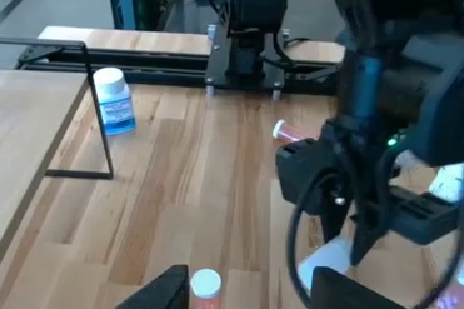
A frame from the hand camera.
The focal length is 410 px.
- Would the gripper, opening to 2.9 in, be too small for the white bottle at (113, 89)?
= No
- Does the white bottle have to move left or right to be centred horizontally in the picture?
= right
